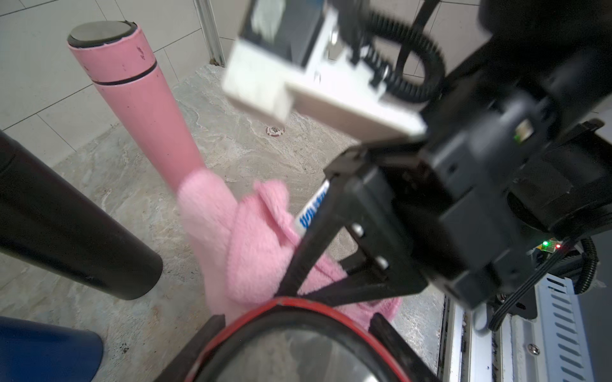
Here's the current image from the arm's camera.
The cloth seen at <251, 247> is at a depth of 11.6 cm.
Point <278, 270> is at a depth of 11.5 cm.
Point <75, 348> is at a depth of 21.5 cm.
